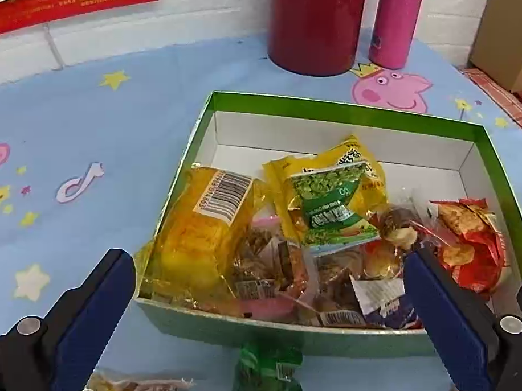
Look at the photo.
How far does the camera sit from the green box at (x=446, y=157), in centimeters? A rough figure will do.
Depth: 35 centimeters.
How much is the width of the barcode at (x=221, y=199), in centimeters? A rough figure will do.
2 centimeters, roughly.
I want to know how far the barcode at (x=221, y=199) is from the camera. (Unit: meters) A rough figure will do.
About 0.21 meters.
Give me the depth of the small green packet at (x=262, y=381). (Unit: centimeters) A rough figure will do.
Roughly 18 centimeters.
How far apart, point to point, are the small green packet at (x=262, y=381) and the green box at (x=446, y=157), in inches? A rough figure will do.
That's roughly 11 inches.
